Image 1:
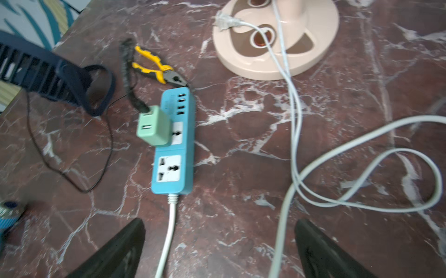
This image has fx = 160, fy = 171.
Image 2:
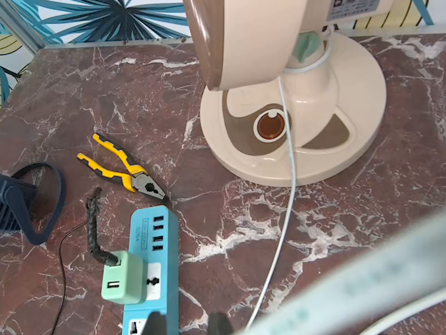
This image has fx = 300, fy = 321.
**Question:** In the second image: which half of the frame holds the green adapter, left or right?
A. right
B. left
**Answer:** B.

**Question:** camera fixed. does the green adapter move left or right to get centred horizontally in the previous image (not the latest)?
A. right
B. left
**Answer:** A.

